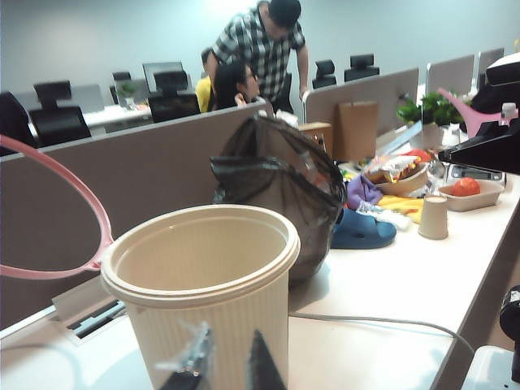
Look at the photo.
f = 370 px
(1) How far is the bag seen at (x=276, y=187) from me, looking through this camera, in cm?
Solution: 62.3 centimeters
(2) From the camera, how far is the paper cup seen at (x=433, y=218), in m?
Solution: 0.940 meters
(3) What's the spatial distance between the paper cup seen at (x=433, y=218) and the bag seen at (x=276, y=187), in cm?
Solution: 52.1 centimeters
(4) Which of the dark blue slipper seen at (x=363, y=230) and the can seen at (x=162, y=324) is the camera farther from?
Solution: the dark blue slipper
